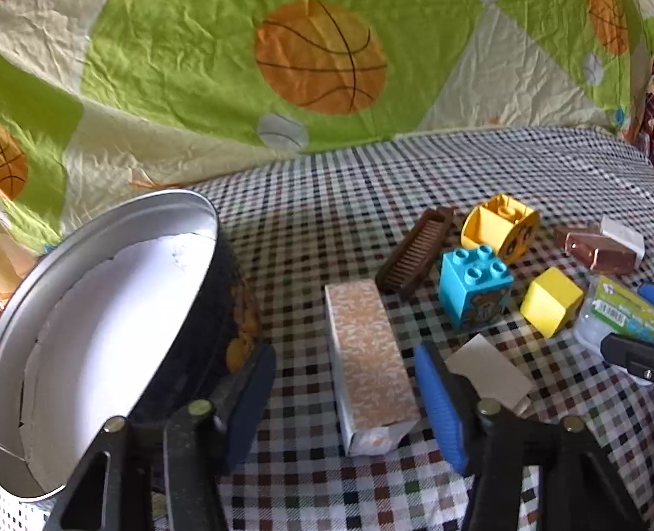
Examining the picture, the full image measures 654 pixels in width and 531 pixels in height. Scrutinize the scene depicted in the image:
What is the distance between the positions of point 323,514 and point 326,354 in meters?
0.090

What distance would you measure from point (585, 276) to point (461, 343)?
127 millimetres

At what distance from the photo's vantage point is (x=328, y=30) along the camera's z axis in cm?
27.0

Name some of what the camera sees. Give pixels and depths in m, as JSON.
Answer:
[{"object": "brown comb", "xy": [415, 250], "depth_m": 0.206}, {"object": "round black tin", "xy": [104, 329], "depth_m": 0.206}, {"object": "tall orange-speckled box", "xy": [368, 364], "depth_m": 0.116}]

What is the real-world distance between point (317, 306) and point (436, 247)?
9.3cm

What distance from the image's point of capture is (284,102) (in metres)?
0.332

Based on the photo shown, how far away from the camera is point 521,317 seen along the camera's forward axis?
16.1 centimetres

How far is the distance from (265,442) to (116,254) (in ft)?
0.793

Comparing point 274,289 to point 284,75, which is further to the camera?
point 284,75

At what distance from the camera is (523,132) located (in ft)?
1.204

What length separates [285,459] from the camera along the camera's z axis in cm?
12.6

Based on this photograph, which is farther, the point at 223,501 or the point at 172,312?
the point at 172,312

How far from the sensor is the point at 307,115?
0.352 meters

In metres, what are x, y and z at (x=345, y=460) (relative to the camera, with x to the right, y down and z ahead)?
(0.008, 0.092, 0.121)

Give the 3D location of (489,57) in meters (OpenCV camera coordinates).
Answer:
(0.223, -0.295, 0.307)

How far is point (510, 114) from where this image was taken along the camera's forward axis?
37.3 centimetres

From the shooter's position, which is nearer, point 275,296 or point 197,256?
point 275,296

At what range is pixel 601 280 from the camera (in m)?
0.135
